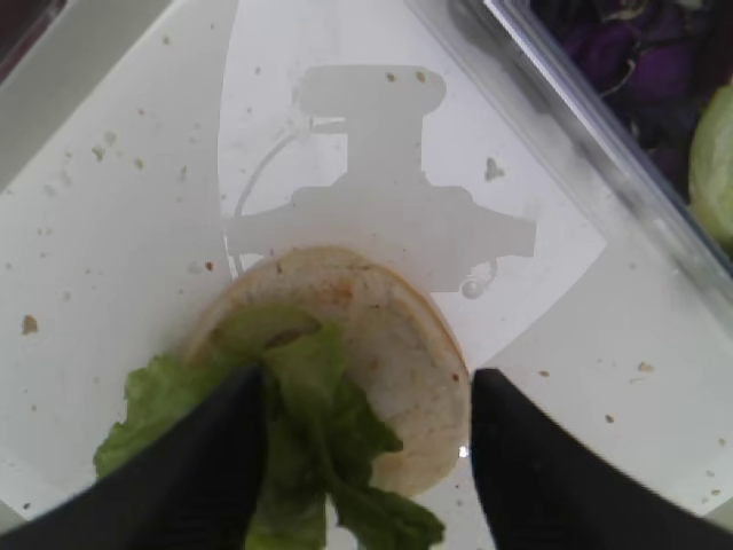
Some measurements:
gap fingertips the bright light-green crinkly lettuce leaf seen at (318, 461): 0.018 meters.
